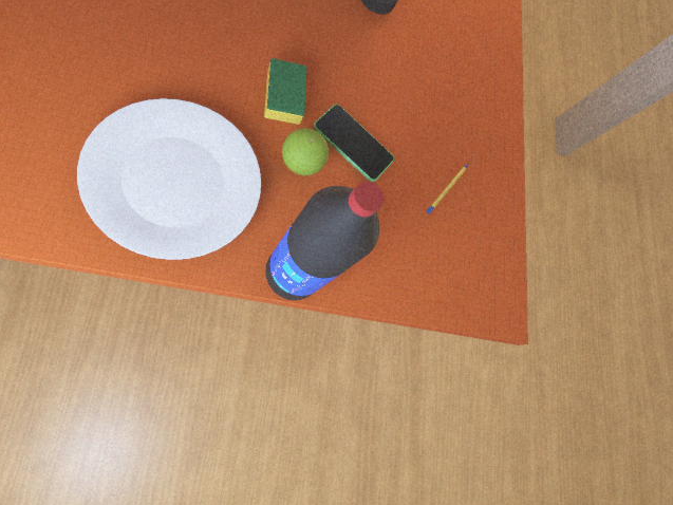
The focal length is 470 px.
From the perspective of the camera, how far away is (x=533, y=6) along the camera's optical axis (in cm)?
220.8

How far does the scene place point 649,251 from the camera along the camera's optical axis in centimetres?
201.4

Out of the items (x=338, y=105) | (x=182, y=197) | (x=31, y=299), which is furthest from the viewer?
(x=31, y=299)

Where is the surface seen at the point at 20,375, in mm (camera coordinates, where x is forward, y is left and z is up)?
(1199, 804, -313)

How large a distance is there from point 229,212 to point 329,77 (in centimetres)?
32.2

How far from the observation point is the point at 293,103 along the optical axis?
76.6 centimetres

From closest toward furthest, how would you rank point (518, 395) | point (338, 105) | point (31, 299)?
point (338, 105) → point (31, 299) → point (518, 395)

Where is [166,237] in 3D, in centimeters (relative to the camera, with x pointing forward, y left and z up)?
(66.9, 24.2, 2.2)

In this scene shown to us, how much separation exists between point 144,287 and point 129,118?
29.99 inches

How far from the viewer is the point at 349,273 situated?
752mm

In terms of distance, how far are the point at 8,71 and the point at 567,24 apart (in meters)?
2.377

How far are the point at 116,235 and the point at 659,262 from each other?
7.130 ft

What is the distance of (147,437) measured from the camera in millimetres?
1250

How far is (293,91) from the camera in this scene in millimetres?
772

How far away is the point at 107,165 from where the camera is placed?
2.196 feet

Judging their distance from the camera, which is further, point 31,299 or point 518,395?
point 518,395

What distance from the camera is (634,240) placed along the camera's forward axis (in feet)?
6.579

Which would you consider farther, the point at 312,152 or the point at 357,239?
the point at 312,152

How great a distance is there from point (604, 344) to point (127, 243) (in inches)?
70.59

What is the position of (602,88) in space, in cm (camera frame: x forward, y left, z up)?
(181.4, -102.3, 63.2)

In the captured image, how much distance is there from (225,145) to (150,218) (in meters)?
0.161

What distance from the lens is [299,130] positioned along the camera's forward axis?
728 millimetres
